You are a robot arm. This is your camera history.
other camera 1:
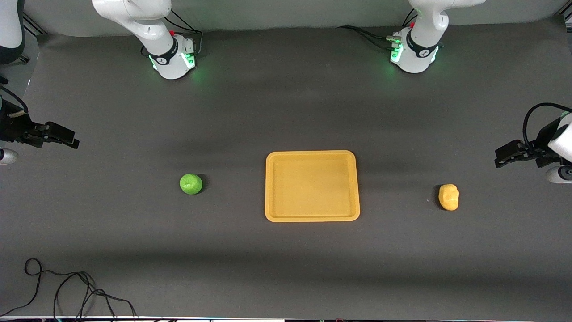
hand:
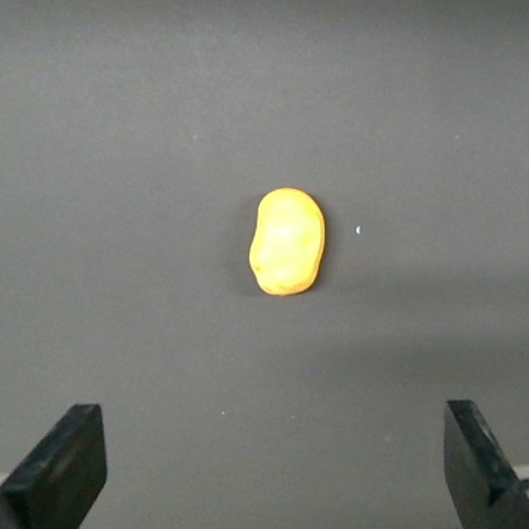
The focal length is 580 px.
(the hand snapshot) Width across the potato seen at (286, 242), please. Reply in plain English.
The width of the potato seen at (286, 242) is 2.4 inches.
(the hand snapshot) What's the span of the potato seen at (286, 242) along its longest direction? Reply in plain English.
End to end, the potato seen at (286, 242) spans about 3.6 inches.
